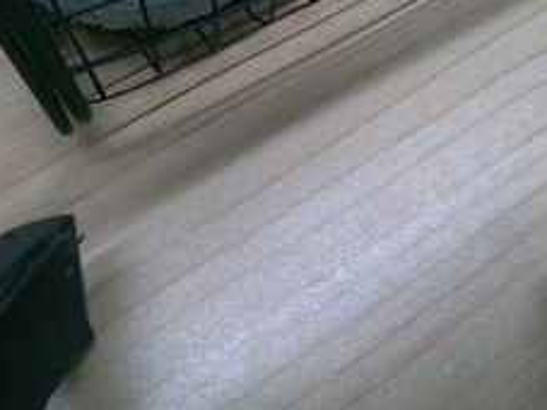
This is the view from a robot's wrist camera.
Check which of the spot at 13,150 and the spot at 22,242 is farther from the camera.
spot at 13,150
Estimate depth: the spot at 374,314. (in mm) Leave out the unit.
99
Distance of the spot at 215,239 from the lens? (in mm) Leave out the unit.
105
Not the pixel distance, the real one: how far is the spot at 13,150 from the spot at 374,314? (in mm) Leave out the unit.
84
